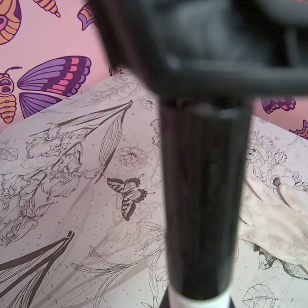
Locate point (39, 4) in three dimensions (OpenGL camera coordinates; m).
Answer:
(-0.209, 0.263, -0.491)

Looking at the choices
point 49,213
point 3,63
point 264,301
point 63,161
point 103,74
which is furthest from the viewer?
point 103,74

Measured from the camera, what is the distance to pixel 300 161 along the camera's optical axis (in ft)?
1.448

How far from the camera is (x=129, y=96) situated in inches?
23.78

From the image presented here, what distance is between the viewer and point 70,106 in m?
0.575

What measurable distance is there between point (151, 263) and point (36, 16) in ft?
1.573

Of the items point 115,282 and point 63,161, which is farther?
point 63,161

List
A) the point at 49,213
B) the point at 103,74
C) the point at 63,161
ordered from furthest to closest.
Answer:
the point at 103,74
the point at 63,161
the point at 49,213

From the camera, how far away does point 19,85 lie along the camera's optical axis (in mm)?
523

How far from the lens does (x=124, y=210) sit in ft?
1.247

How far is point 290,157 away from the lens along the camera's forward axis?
45.0 cm

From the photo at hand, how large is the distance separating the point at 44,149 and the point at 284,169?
1.571ft

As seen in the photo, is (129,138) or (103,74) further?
(103,74)

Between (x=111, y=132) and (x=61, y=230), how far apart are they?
219mm

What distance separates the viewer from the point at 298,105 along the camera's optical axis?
509mm

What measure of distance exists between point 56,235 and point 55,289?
72 mm

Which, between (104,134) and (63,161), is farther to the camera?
(104,134)

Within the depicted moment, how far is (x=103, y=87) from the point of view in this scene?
63.5 centimetres

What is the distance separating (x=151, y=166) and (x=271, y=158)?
25.7cm

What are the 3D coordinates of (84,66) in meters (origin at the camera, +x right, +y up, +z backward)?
(-0.164, 0.202, -0.612)

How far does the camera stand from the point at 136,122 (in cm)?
53.4

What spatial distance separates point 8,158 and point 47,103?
16.4cm

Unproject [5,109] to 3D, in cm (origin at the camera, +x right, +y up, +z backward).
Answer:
(-28.8, 8.0, -52.2)
